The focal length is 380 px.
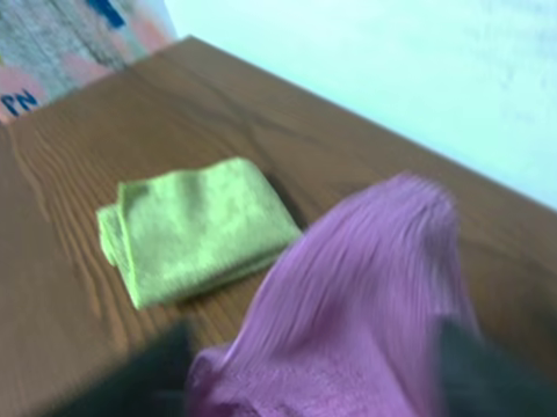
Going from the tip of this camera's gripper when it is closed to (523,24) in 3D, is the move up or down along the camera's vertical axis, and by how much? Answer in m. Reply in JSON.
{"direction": "up", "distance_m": 0.182}

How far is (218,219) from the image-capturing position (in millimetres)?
339

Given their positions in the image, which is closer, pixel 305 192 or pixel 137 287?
pixel 137 287

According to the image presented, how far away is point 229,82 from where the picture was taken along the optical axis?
570mm

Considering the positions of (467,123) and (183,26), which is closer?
(467,123)

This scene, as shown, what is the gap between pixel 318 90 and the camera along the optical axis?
514 mm

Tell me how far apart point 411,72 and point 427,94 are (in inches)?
1.13

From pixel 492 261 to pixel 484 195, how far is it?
72 mm

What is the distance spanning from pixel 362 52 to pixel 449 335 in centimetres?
39.2

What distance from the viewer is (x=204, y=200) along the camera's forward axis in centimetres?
35.5

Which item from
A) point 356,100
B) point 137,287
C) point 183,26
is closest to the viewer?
point 137,287

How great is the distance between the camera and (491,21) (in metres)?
0.300

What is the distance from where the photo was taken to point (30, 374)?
32.0cm

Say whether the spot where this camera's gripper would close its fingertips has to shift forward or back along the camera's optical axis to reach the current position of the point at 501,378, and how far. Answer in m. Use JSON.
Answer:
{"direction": "back", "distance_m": 0.032}

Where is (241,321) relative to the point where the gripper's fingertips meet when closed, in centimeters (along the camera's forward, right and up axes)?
(21.3, -3.6, -5.7)

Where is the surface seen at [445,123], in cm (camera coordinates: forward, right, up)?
(38.0, 17.4, 8.9)

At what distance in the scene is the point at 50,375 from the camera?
0.316m

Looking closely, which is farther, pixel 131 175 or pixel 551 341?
pixel 131 175

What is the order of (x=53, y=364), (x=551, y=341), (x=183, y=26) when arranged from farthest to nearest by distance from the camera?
(x=183, y=26) → (x=53, y=364) → (x=551, y=341)

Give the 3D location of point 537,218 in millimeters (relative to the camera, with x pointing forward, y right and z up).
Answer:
(306, 224, -9)

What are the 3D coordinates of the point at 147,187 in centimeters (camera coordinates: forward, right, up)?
(35.2, -11.7, 1.9)

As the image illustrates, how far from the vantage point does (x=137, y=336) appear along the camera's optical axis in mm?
321

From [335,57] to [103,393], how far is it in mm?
453

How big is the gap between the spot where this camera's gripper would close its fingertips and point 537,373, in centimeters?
22.7

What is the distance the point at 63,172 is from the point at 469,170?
487 mm

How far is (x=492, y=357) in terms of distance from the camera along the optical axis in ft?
0.226

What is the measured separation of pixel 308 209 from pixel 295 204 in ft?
0.049
